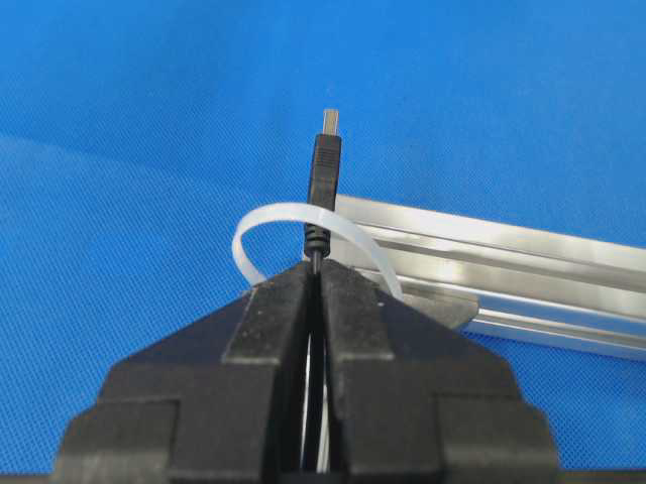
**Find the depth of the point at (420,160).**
23.7 cm

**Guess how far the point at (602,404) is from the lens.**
20.0 cm

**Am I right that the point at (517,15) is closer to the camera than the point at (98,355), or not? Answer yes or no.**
no

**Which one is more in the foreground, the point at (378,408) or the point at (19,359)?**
the point at (378,408)

